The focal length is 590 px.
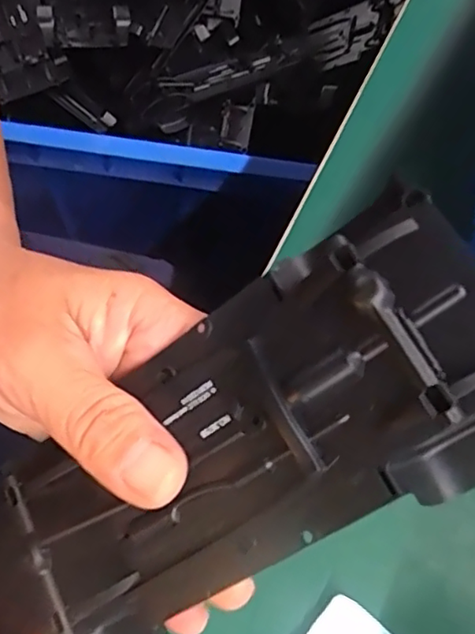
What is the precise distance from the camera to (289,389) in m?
0.155

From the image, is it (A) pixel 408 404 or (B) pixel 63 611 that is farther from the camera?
(B) pixel 63 611

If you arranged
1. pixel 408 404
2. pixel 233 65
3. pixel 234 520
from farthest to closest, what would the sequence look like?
1. pixel 233 65
2. pixel 234 520
3. pixel 408 404

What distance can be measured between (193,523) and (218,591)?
0.75 inches

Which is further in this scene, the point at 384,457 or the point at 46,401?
the point at 46,401

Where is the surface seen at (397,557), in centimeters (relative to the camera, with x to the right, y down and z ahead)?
(6.8, 10.4, 25.8)

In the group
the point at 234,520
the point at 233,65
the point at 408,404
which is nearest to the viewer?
the point at 408,404

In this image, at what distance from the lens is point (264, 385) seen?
0.160 meters

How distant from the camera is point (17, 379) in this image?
0.551ft

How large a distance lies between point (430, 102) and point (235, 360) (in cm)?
59.3

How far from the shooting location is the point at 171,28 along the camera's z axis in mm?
573

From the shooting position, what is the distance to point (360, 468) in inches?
5.82

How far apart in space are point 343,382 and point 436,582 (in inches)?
6.30

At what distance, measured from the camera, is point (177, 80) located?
1.921ft

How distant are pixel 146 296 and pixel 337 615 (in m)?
0.156

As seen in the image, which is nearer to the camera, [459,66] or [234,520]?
[234,520]

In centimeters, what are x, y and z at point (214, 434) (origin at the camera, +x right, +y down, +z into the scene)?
(-0.7, 3.3, 16.8)

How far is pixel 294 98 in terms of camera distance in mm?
557

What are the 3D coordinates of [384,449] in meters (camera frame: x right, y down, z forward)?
(0.035, 0.032, 0.144)

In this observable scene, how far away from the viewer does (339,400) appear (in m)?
0.152

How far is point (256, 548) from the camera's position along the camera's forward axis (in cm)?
15.8

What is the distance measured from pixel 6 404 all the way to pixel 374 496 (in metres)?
0.108

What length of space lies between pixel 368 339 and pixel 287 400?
26 millimetres
